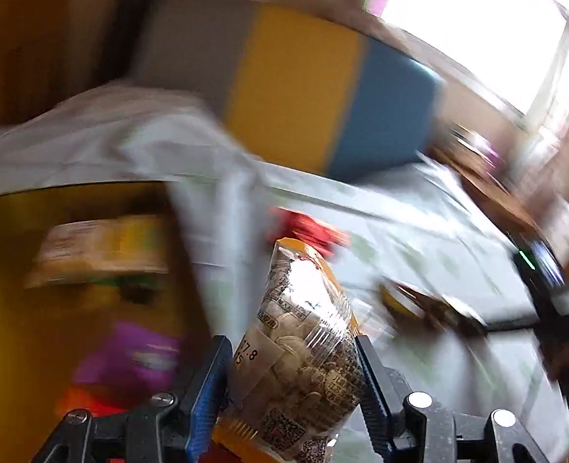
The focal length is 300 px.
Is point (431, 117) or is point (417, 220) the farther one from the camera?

point (431, 117)

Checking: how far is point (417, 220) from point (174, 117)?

51.2 centimetres

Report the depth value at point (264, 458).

8.5 centimetres

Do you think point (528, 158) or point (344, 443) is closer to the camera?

point (344, 443)

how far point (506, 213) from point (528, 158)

74.0 centimetres

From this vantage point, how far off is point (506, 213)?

99.6 centimetres

